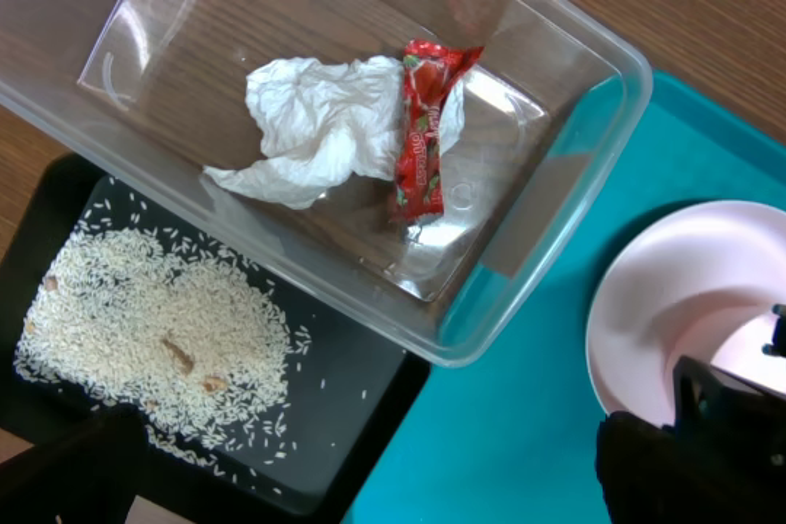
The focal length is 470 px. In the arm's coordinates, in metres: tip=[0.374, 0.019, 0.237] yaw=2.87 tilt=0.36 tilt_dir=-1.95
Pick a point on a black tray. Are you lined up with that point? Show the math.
Black tray: pixel (361, 364)
Going straight down, the gripper lands at: (361, 296)
Error right in the image ≈ 0.001 m
Error up in the image ≈ -0.064 m
Image right, in the arm's axes = (cos(yaw), sin(yaw)) = (cos(2.87), sin(2.87)) = (-0.963, 0.268)
Image up, in the arm's axes = (-sin(yaw), cos(yaw)) = (-0.268, -0.963)
Move = error right × image right + error up × image up = 0.001 × (-0.963, 0.268) + (-0.064) × (-0.268, -0.963) = (0.016, 0.062) m
Goal = tip + move = (0.374, 0.019) + (0.016, 0.062) = (0.390, 0.081) m
Distance to move = √(0.016² + 0.062²) = 0.064 m
Lined up (within 0.02 m)? 0.064 ≥ 0.02, so no
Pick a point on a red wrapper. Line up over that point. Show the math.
Red wrapper: pixel (438, 64)
Going straight down, the gripper lands at: (361, 296)
Error right in the image ≈ 0.048 m
Error up in the image ≈ 0.139 m
Image right, in the arm's axes = (cos(yaw), sin(yaw)) = (cos(2.87), sin(2.87)) = (-0.963, 0.268)
Image up, in the arm's axes = (-sin(yaw), cos(yaw)) = (-0.268, -0.963)
Move = error right × image right + error up × image up = 0.048 × (-0.963, 0.268) + 0.139 × (-0.268, -0.963) = (-0.083, -0.121) m
Goal = tip + move = (0.374, 0.019) + (-0.083, -0.121) = (0.291, -0.102) m
Distance to move = √((-0.083)² + (-0.121)²) = 0.147 m
Lined up to begin with (within 0.02 m)? 0.147 ≥ 0.02, so no
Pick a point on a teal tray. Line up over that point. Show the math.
Teal tray: pixel (491, 453)
Going straight down, the gripper lands at: (361, 296)
Error right in the image ≈ 0.099 m
Error up in the image ≈ -0.132 m
Image right, in the arm's axes = (cos(yaw), sin(yaw)) = (cos(2.87), sin(2.87)) = (-0.963, 0.268)
Image up, in the arm's axes = (-sin(yaw), cos(yaw)) = (-0.268, -0.963)
Move = error right × image right + error up × image up = 0.099 × (-0.963, 0.268) + (-0.132) × (-0.268, -0.963) = (-0.060, 0.154) m
Goal = tip + move = (0.374, 0.019) + (-0.060, 0.154) = (0.314, 0.173) m
Distance to move = √((-0.060)² + 0.154²) = 0.165 m
Lined up to begin with (within 0.02 m)? 0.165 ≥ 0.02, so no
